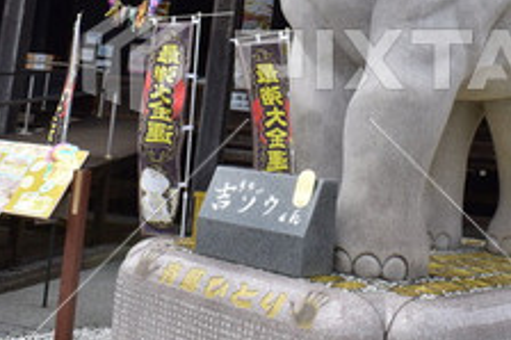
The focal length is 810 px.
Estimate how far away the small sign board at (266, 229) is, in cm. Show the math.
Edges: (195, 222), (335, 222)
Physical size: about 35.4 cm
Size in the image = 335 - 195 = 140 px
Depth = focal length * physical size / size in the image = 810 * 35.4 / 140 = 204.8 cm
